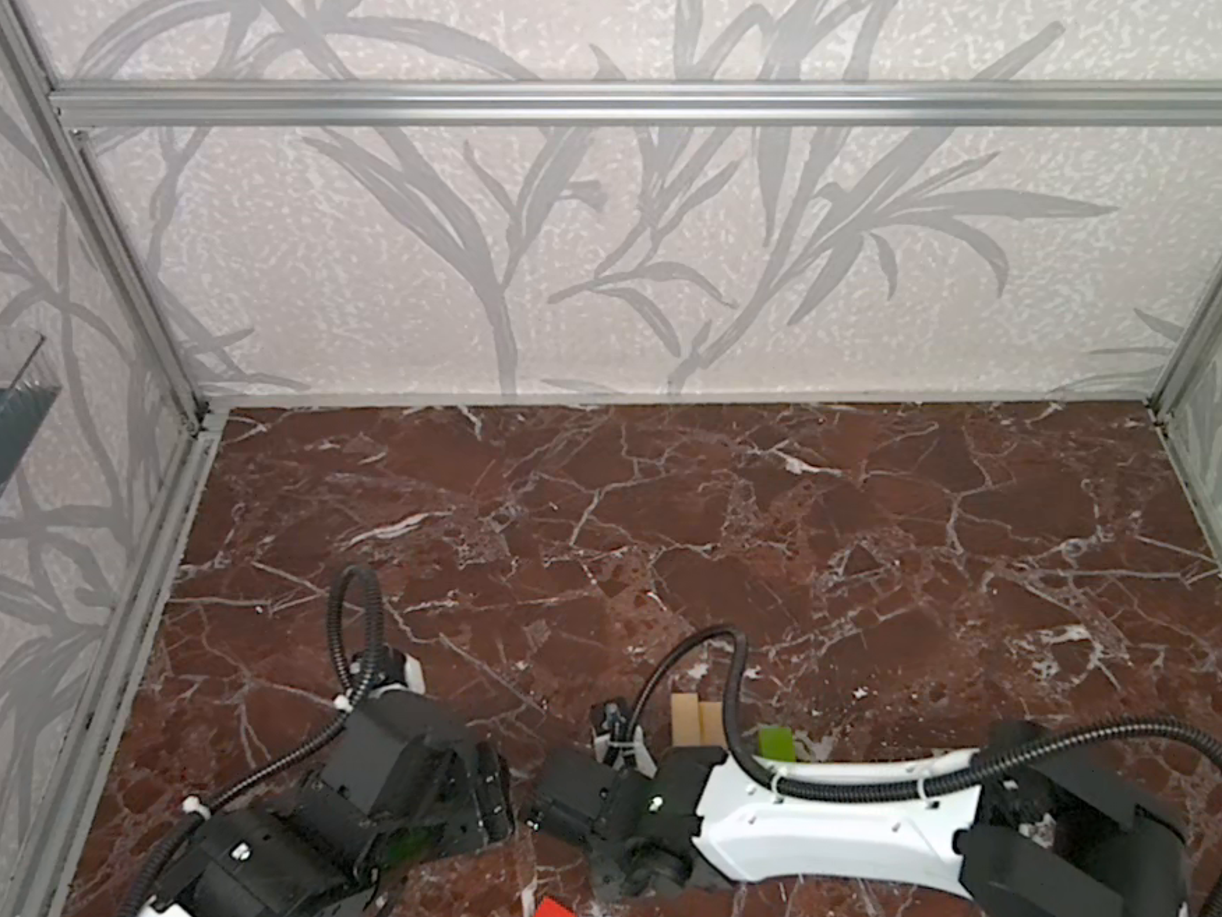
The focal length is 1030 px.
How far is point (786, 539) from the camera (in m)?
1.117
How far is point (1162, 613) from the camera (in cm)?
105.6
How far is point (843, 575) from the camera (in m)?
1.085
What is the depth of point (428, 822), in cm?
65.8
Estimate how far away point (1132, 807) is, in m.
0.511
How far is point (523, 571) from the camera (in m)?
1.089
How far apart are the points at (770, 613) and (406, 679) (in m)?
0.451
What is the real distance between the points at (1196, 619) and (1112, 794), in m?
0.634
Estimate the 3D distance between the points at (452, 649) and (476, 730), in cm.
9.5
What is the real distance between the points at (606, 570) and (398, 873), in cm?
50.9
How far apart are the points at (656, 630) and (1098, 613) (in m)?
0.455
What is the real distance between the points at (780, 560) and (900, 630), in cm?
14.3
